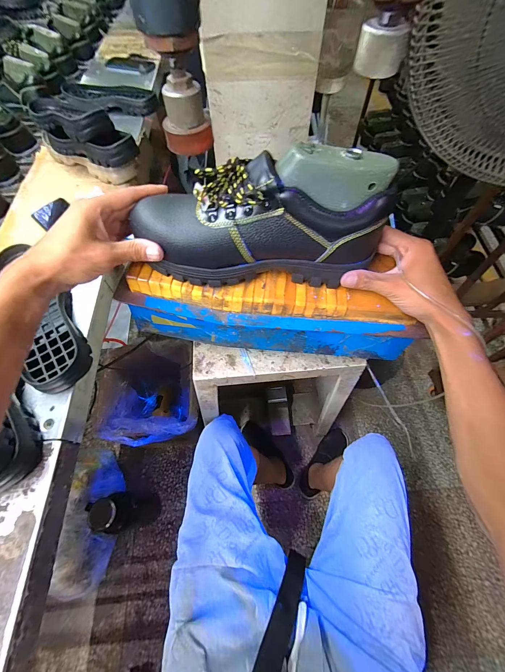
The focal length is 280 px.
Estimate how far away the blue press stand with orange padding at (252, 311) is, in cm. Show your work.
Opposite edges: (115, 297), (416, 321)
Actual size ≈ 42.7 cm
Size in the image = √((416 − 115)² + (321 − 297)²) = 302 px
Distance from the camera = focal length × actual size / size in the image = 280 × 42.7 / 302 = 39.6 cm
